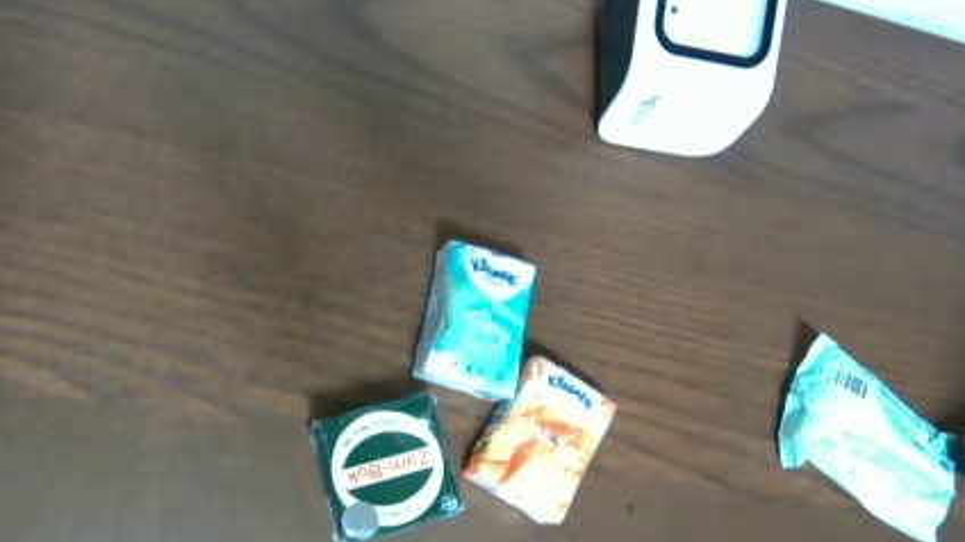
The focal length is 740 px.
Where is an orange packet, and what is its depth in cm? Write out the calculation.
Pixel: (533, 452)
Opposite edges: (508, 502), (577, 379)
Apparent span = √((577 - 508)² + (502 - 379)²) = 141 px
Actual span ≈ 7.4 cm
Distance from the camera = focal length × actual span / apparent span = 740 × 7.4 / 141 = 38.8 cm
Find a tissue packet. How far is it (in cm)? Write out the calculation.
Pixel: (474, 329)
Opposite edges: (461, 390), (492, 250)
Apparent span = √((492 - 461)² + (390 - 250)²) = 143 px
Actual span ≈ 7.6 cm
Distance from the camera = focal length × actual span / apparent span = 740 × 7.6 / 143 = 39.3 cm
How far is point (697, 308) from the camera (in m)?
0.447
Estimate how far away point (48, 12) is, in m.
0.392
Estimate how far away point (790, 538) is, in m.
0.431
